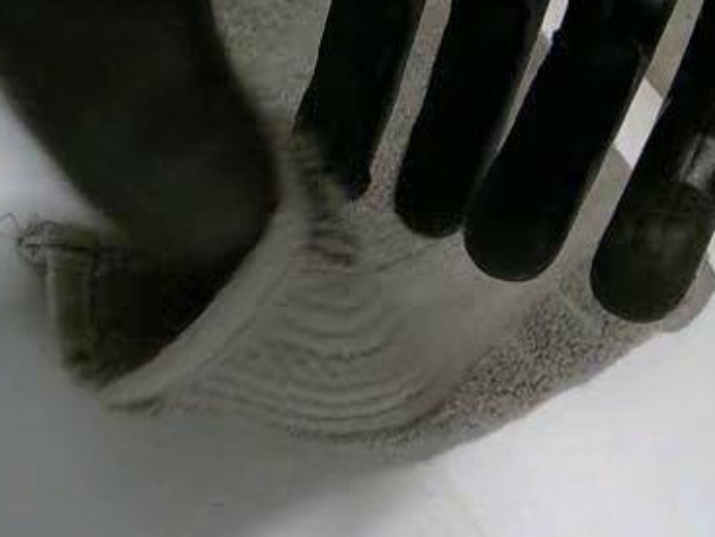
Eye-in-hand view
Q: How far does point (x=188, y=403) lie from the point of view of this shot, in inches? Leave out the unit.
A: 6.5
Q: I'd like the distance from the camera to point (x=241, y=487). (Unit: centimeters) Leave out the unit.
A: 16.2
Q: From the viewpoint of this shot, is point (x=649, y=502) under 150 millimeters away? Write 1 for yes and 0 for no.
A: 0
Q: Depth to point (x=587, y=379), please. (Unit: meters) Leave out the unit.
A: 0.279
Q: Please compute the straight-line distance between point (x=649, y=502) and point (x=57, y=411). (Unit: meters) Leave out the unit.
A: 0.202
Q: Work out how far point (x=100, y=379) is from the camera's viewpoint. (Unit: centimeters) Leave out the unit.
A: 15.6
